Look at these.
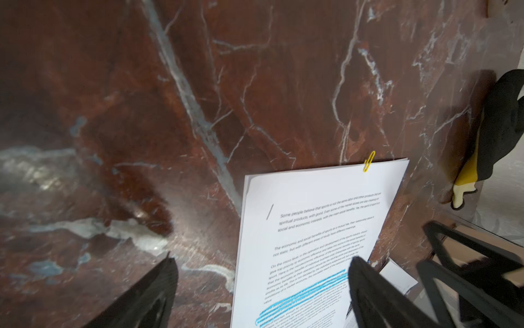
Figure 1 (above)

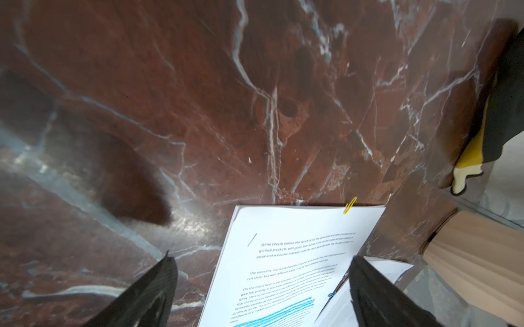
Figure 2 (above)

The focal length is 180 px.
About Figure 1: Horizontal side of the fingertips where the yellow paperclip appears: right
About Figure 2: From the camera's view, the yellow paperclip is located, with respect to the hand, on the right.
